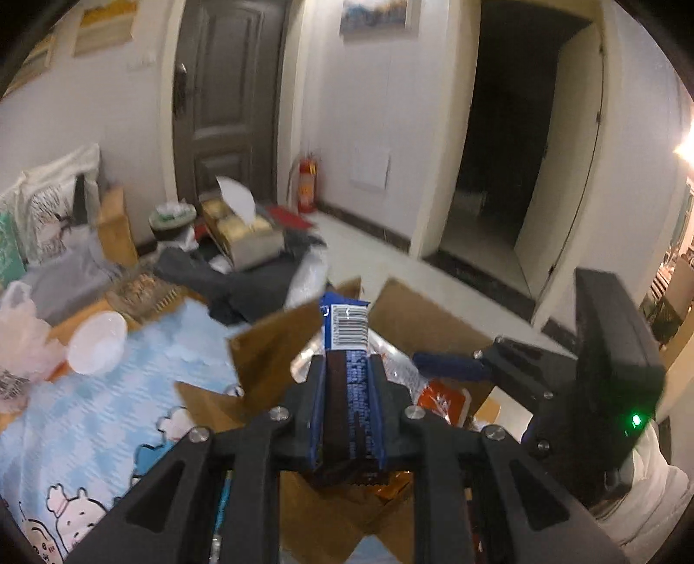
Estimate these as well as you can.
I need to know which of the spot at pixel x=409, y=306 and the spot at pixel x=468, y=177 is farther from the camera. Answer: The spot at pixel x=468, y=177.
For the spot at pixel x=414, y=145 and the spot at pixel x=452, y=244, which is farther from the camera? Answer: The spot at pixel x=452, y=244.
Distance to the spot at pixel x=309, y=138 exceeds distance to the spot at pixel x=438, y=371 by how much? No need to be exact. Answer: 1.6 m.
